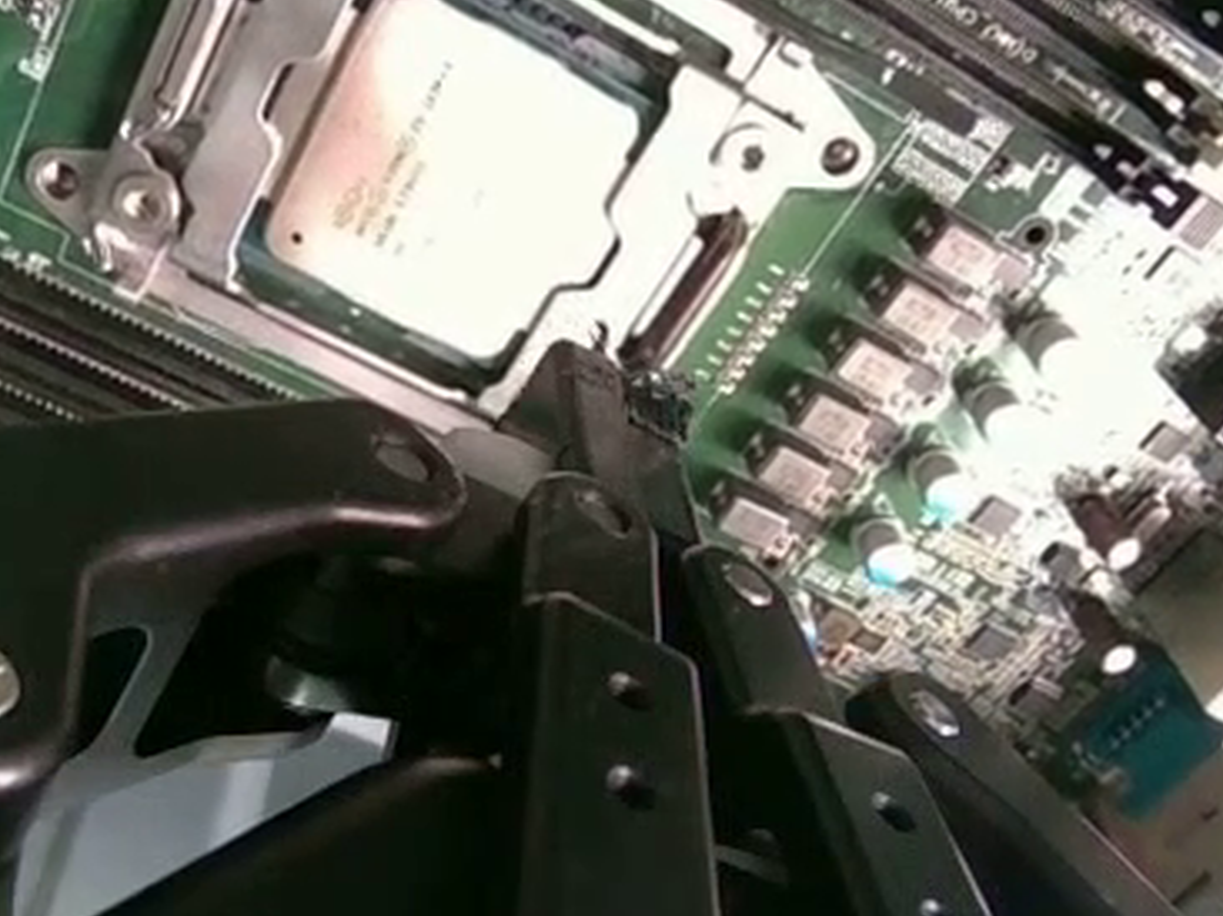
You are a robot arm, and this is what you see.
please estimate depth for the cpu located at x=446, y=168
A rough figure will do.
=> 18 centimeters.
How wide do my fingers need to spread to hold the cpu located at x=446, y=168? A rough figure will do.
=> 4 centimeters.
